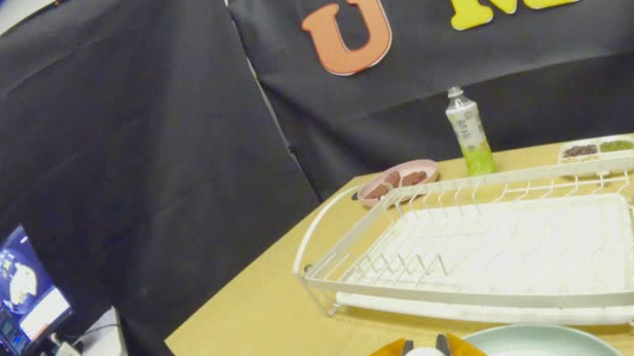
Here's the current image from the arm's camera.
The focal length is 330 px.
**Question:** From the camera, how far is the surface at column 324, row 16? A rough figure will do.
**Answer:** 90 cm

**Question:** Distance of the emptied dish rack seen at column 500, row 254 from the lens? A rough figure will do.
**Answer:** 34 cm

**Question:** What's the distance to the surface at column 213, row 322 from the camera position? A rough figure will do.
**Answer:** 52 cm

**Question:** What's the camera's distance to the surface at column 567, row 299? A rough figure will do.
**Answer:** 17 cm

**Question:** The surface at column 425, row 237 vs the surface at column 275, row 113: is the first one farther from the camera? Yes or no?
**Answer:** no

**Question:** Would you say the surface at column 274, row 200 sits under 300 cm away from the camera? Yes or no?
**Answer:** yes

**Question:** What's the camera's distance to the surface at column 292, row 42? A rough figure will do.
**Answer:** 102 cm

